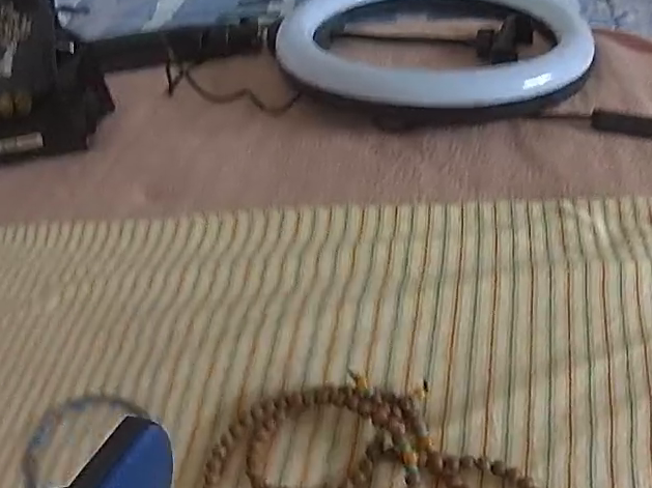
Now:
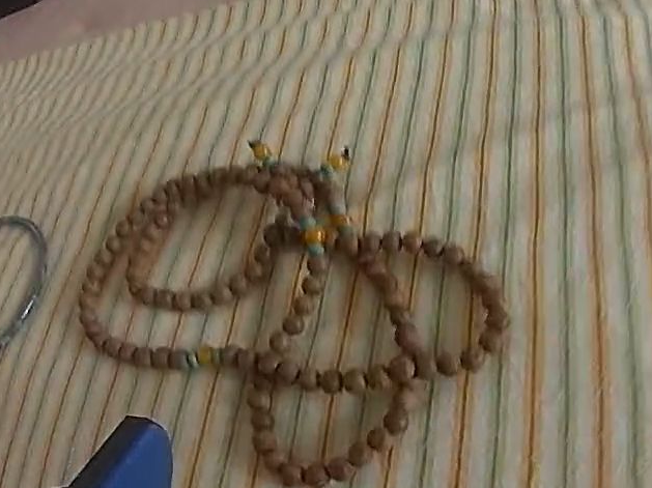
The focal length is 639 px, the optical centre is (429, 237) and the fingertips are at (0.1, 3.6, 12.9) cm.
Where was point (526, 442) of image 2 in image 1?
out of view
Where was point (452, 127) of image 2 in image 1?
[505, 363]
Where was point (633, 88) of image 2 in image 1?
[641, 331]
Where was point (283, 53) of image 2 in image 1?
[356, 274]
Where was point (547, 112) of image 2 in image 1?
[577, 351]
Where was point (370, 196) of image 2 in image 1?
[444, 421]
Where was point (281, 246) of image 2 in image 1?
[378, 459]
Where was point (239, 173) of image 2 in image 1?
[337, 394]
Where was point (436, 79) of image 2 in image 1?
[489, 316]
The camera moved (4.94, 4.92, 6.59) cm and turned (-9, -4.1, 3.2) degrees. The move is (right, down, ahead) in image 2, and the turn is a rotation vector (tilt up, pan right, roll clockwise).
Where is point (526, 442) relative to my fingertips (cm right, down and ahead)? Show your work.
Same point in image 1: out of view, so can't triangulate
Estimated depth: about 15.8 cm
Right of the camera: about 2.5 cm
Down from the camera: about 5.3 cm
From the fingertips = (right, down, depth) - fingertips = (2.5, 5.3, 15.8) - (0.1, 3.6, 12.9) = (2.4, 1.7, 2.9) cm
Between the fingers? no
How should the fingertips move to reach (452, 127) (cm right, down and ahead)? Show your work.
Same point in image 1: (505, 363)
Lens distortion: small
With the camera's turn undone = (505, 363) rotated by (9, 4.1, -3.2) degrees = (554, 256)
Parallax in y = 256 - 127 = 129 px
Pixels from centre = 256 - 237 = 19 px
Depth = (focal length * move down - pixels from centre * move ahead) / parallax = (639 * 4.92 - 19 * 6.59) / 129 = (3143.88 - 125.21) / 129 = 3018.67 / 129 = 23.4 cm
Right of the camera = (x - centre x) * depth / focal length = (452 - 429) * 23.4 / 639 = 0.8 cm
Down from the camera = (y - centre y) * depth / focal length = (127 - 237) * 23.4 / 639 = -4.0 cm
From the fingertips = (right, down, depth) - fingertips = (0.8, -4.0, 23.4) - (0.1, 3.6, 12.9) = (0.7, -7.6, 10.5) cm
Between the fingers? no
